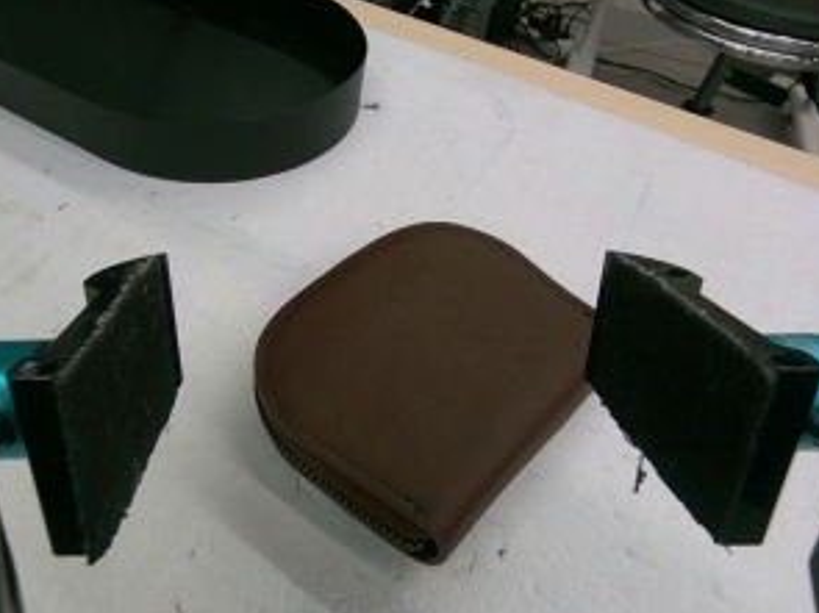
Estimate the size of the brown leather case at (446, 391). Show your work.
Actual size ≈ 8.3 cm
Edge pixels: (317, 280), (525, 459)
Size in the image = √((525 - 317)² + (459 - 280)²) = 274 px
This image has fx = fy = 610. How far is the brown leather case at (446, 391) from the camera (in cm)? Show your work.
Depth = focal length · actual size / size in the image = 610 · 8.3 / 274 = 18.5 cm
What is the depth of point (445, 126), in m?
0.309
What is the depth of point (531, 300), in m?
0.196
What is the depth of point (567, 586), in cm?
16.5
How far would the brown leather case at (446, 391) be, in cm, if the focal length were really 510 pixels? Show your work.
Depth = focal length · actual size / size in the image = 510 · 8.3 / 274 = 15.4 cm
